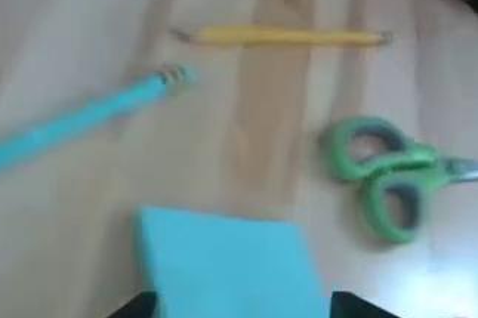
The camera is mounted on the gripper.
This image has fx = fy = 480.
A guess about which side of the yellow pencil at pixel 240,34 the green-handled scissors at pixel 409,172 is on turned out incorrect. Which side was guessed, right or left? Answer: Left.
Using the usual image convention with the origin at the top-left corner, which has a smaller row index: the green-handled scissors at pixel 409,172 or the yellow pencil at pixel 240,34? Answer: The yellow pencil.
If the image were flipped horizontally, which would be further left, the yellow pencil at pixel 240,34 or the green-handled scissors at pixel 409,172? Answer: The green-handled scissors.
